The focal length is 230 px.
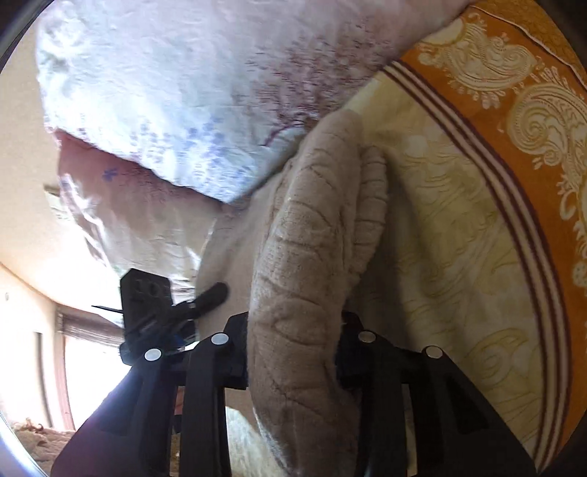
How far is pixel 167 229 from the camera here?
307mm

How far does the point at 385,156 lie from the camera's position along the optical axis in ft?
0.409

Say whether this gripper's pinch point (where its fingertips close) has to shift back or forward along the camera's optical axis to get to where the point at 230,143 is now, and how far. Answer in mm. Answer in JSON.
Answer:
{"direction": "forward", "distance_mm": 52}

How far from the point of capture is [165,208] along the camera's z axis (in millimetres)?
289

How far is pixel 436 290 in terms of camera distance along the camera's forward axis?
9.5 cm

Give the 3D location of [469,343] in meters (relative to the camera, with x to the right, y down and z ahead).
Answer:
(0.082, 0.049, 0.073)

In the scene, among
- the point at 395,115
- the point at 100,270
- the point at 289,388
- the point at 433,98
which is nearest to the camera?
the point at 289,388

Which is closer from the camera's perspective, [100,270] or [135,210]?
[135,210]

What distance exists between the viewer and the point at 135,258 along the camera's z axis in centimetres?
32.7

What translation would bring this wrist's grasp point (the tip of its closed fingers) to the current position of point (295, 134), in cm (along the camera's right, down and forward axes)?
(0.1, -12.7, 5.3)

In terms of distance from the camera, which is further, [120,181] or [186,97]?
[120,181]

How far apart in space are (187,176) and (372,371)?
0.262 metres

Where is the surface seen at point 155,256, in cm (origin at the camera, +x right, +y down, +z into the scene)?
(-23.5, 3.1, 33.6)

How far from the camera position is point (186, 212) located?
0.990ft

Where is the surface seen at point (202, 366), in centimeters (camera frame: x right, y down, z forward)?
(-3.1, 4.4, 6.3)

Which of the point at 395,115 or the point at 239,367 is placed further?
the point at 395,115

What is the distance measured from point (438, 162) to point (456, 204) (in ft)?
0.081

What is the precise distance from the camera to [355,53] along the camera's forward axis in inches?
4.22

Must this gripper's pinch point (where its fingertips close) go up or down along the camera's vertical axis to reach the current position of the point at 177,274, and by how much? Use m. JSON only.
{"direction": "down", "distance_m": 0.032}

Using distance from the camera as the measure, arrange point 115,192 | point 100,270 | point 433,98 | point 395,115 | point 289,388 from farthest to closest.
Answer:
1. point 100,270
2. point 115,192
3. point 395,115
4. point 433,98
5. point 289,388

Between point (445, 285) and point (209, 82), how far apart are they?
0.185 m

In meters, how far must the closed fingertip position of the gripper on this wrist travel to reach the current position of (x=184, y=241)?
0.262

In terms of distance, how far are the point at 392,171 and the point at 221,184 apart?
0.632 feet

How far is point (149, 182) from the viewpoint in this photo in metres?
0.271

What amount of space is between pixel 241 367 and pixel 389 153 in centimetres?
13.5

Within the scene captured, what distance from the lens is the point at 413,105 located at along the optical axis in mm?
115

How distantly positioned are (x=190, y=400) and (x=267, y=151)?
0.650 ft
